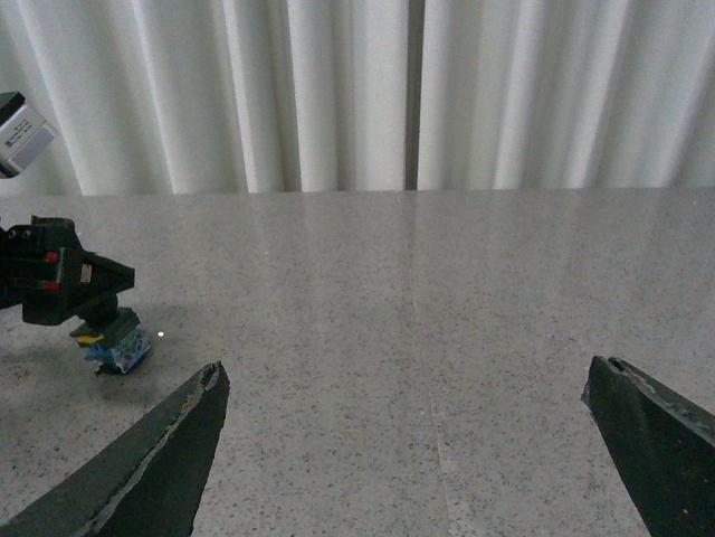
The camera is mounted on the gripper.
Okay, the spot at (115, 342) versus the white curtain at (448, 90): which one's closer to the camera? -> the spot at (115, 342)
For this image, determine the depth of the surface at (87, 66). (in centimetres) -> about 60.7 centimetres
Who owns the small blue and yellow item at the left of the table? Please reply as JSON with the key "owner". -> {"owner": "can't tell from the photo"}
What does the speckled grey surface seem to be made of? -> It looks like stone, perhaps granite or something similar.
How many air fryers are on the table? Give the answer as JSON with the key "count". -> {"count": 0}
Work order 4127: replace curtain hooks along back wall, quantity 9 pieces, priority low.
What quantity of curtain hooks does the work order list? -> 9 pieces
